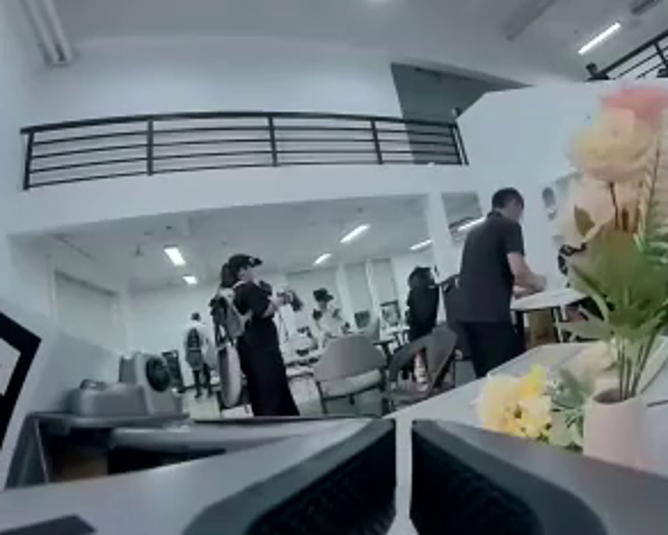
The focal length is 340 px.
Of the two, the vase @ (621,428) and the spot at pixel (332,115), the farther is the spot at pixel (332,115).
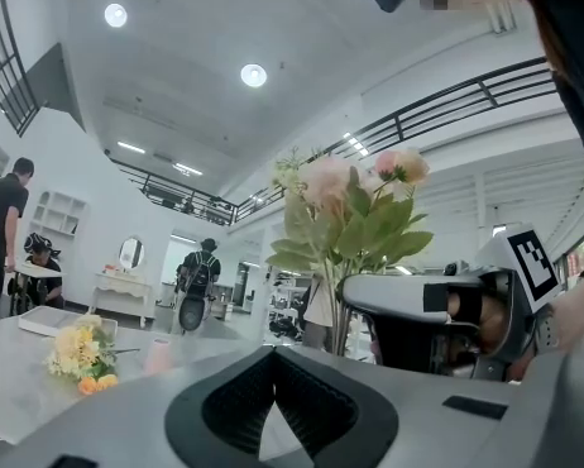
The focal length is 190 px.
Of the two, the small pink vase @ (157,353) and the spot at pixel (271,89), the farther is the spot at pixel (271,89).
